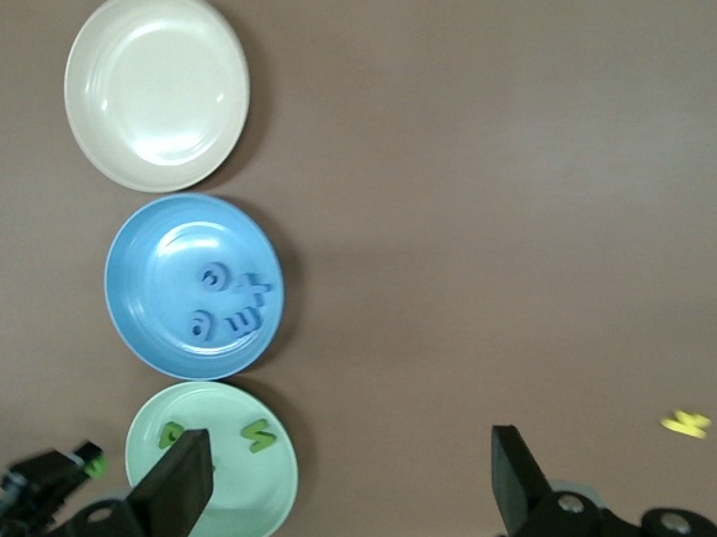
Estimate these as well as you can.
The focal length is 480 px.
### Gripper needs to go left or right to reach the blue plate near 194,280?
I'd say left.

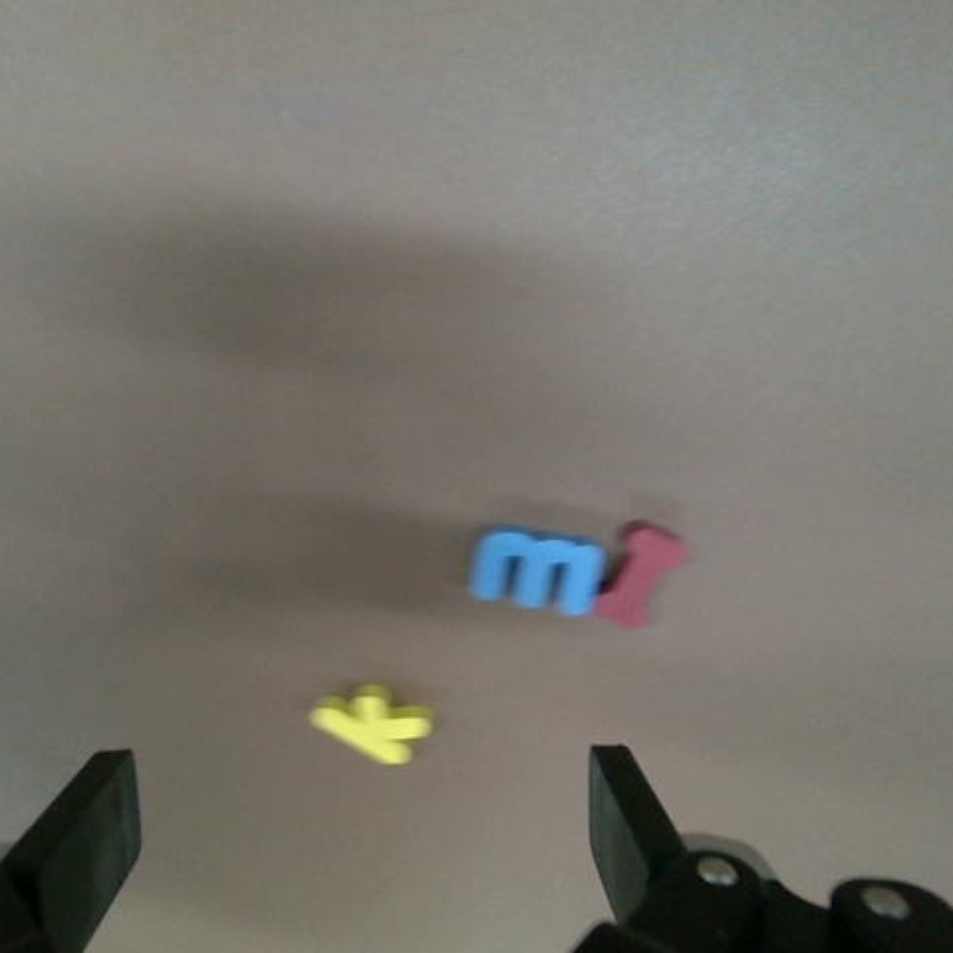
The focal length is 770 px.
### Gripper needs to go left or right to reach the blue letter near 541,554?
I'd say right.

